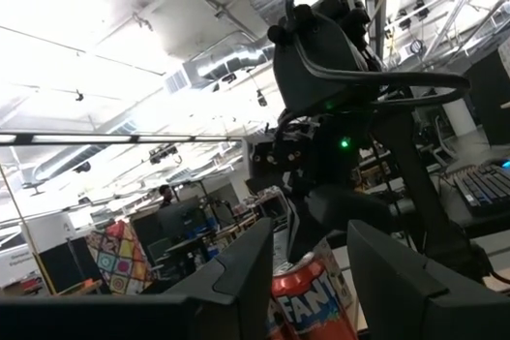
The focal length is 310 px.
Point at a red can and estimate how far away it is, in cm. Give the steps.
Pixel: (302, 289)
Opposite edges: (288, 321), (337, 298)
Apparent size = √((337 − 288)² + (321 − 298)²) = 54 px
Real size ≈ 5.8 cm
Depth = focal length × real size / apparent size = 310 × 5.8 / 54 = 33.3 cm
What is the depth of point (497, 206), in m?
0.77
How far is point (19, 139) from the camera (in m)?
2.50
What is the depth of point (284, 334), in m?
0.34
